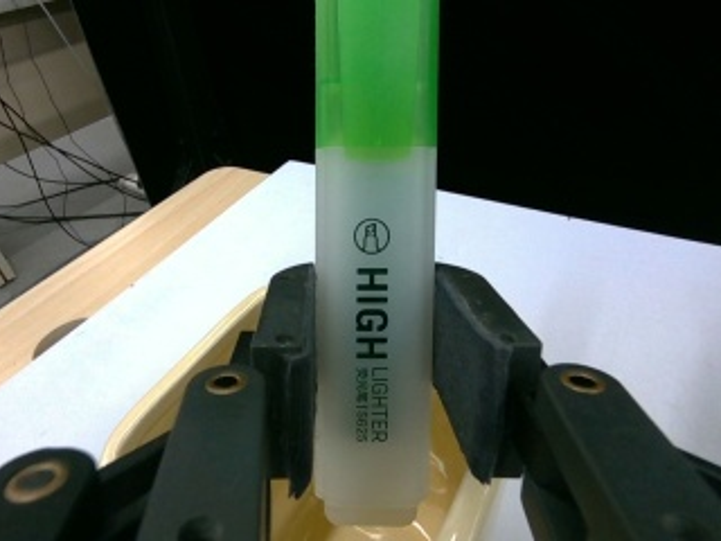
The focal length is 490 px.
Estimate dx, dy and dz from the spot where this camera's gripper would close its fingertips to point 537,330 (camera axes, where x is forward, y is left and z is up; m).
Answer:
(0.176, -0.099, -0.027)

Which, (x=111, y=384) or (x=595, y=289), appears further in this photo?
(x=595, y=289)

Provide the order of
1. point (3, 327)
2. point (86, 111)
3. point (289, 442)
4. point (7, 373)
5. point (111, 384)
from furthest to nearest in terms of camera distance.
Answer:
1. point (86, 111)
2. point (3, 327)
3. point (7, 373)
4. point (111, 384)
5. point (289, 442)

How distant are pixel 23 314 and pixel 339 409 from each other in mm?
364

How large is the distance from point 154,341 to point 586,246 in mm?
296

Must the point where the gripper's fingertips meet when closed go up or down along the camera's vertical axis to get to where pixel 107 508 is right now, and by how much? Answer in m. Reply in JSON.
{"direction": "down", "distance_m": 0.022}

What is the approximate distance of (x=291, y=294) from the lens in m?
0.089

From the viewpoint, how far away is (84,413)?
0.845 ft

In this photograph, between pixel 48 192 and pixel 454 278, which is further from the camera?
pixel 48 192

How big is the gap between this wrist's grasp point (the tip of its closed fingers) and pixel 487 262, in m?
0.241

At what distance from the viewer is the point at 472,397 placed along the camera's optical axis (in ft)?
0.261

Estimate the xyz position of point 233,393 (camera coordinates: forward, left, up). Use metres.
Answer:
(0.066, 0.017, -0.017)

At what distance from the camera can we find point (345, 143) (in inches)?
3.32

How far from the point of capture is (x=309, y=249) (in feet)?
1.210

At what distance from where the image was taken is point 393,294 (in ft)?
0.296

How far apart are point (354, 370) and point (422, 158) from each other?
1.59 inches

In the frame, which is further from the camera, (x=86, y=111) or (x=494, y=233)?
(x=86, y=111)

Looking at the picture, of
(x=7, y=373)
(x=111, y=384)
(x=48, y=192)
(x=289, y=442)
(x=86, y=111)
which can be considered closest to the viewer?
(x=289, y=442)

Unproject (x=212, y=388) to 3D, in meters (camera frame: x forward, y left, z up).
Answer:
(0.068, 0.021, -0.017)

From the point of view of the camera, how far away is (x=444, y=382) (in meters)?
0.091

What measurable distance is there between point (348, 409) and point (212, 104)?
1335 millimetres

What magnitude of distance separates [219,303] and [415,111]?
27.1cm

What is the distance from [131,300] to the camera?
0.333 metres

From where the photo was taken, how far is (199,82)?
1259mm

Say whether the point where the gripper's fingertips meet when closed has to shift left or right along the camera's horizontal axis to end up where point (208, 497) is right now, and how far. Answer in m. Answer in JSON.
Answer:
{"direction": "left", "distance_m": 0.019}

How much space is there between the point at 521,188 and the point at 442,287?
0.670 m

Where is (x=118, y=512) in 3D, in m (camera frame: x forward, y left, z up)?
(0.060, 0.031, -0.031)
